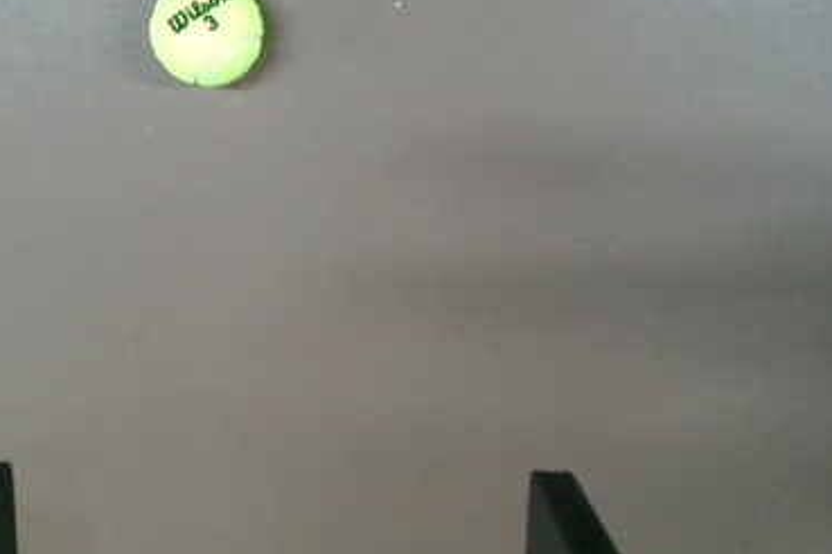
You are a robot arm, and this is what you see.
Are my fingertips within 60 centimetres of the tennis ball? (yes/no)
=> yes
